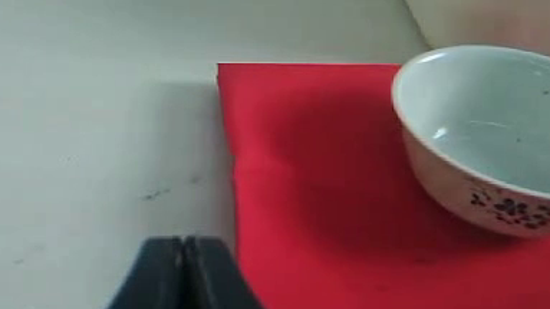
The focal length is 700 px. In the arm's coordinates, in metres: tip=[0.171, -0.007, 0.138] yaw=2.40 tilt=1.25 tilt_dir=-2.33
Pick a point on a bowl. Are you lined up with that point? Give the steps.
Bowl: pixel (523, 143)
Spot straight below the gripper: below the image
Offset right in the image: about 0.194 m
Offset up in the image: about 0.218 m
Image right, in the arm's axes = (cos(yaw), sin(yaw)) = (cos(2.40), sin(2.40)) = (-0.737, 0.675)
Image up, in the arm's axes = (-sin(yaw), cos(yaw)) = (-0.675, -0.737)
Move = offset right * image right + offset up * image up = 0.194 * (-0.737, 0.675) + 0.218 * (-0.675, -0.737) = (-0.290, -0.030) m
Goal = tip + move = (0.171, -0.007) + (-0.290, -0.030) = (-0.119, -0.037) m
Length of the move = sqrt((-0.290)^2 + (-0.030)^2) = 0.292 m
Lined up (within 0.02 m)? 0.292 >= 0.02, so no
